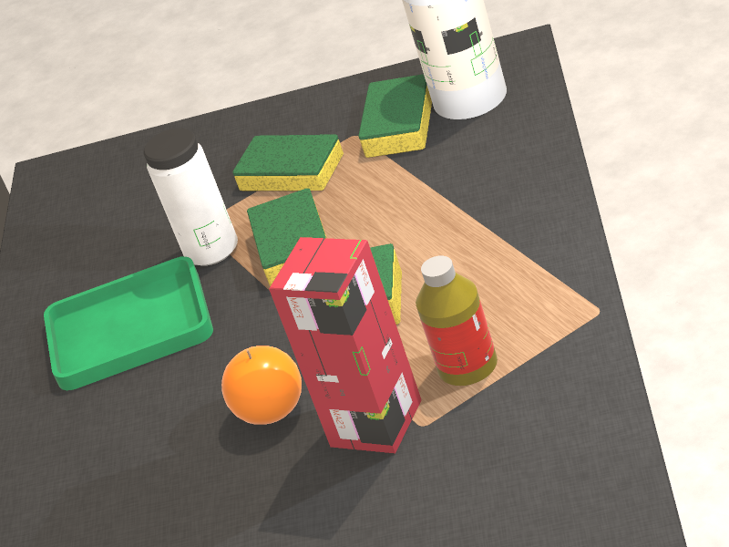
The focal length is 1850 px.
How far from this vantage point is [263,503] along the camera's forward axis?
1.720 metres

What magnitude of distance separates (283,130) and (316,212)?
0.788 ft

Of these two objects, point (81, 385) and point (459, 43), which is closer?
point (81, 385)

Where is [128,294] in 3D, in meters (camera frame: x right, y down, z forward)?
(-0.259, 0.023, 2.030)

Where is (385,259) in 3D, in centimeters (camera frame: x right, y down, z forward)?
(2.2, -1.4, 189.2)

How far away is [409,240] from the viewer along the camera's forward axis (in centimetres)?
197.4

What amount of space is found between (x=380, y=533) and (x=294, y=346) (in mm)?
185

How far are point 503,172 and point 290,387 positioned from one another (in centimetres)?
40.3

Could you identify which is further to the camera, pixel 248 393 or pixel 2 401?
pixel 2 401

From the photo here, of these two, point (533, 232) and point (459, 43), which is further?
point (459, 43)

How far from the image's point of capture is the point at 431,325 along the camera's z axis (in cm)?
173.3

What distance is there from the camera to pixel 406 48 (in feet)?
11.392

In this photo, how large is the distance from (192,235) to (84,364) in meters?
0.183

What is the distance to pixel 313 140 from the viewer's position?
2121 millimetres

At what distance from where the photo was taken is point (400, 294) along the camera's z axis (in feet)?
6.229

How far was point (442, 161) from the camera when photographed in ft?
6.794

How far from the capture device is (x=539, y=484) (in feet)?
5.396
